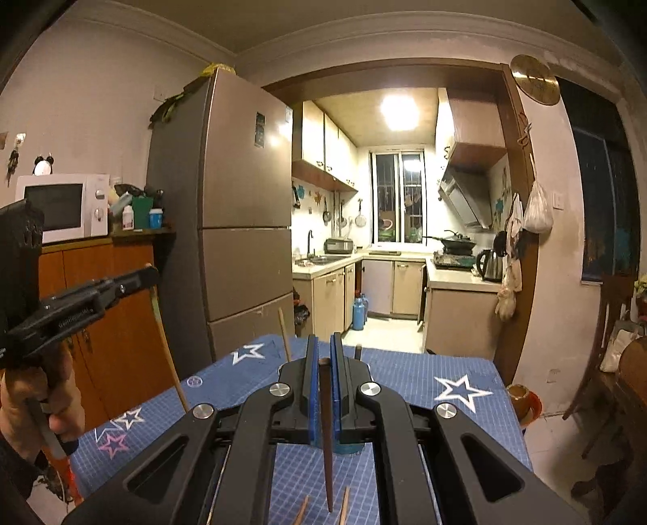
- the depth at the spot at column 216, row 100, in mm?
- 732 mm.
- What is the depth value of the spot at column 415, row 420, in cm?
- 7.2 cm.
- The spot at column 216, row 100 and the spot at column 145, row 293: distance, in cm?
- 82.2 cm.
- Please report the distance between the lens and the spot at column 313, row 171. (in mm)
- 2203 mm.
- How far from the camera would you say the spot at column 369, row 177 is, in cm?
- 329.1 cm.
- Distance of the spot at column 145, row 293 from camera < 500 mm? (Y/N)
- N.
